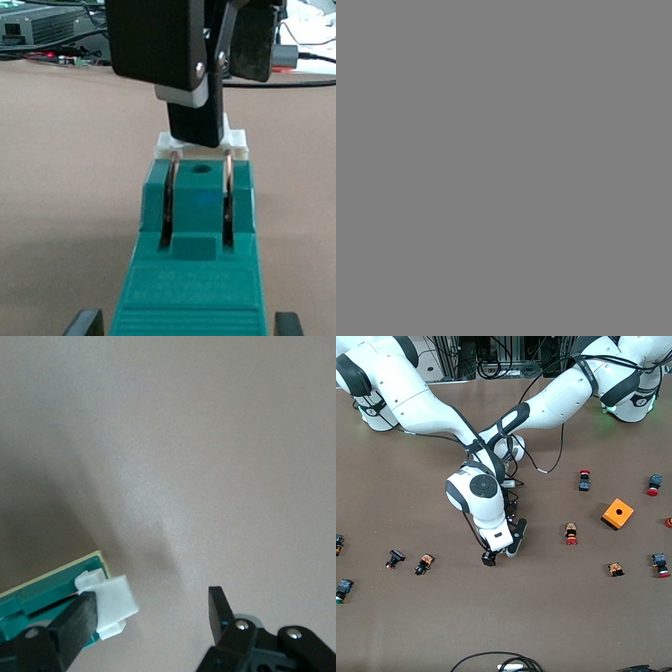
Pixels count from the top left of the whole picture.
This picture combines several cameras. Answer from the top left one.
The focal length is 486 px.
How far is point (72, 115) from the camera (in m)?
0.419
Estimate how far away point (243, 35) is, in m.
0.233
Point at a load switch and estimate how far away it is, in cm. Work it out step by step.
Location: (186, 294)
Endpoints: (120, 295), (262, 290)
Size in pixels = sqrt((262 - 120)^2 + (295 - 290)^2) = 142 px
Real size: about 4.2 cm
Distance = focal length * real size / size in pixels = 486 * 4.2 / 142 = 14.4 cm
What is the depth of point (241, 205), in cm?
17.7
